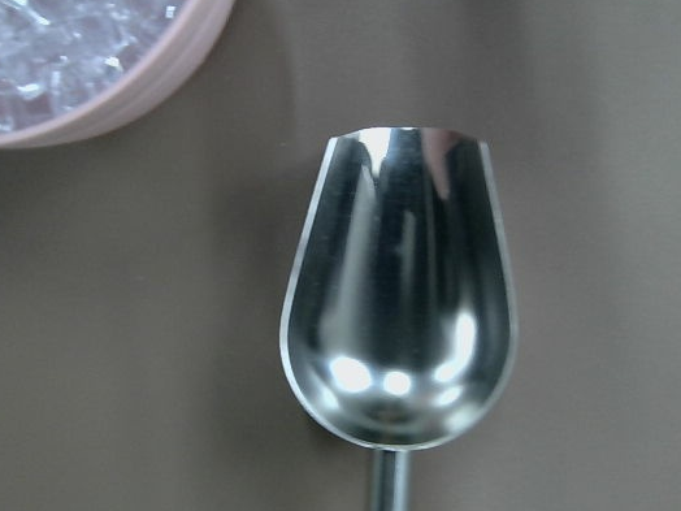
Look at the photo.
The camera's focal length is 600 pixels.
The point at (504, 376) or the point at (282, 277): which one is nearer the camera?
The point at (504, 376).
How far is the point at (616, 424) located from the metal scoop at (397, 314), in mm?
Roughly 120 mm.
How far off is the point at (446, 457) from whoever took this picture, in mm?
Roughly 287 mm.
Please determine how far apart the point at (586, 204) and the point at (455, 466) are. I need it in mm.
Roughly 139 mm.
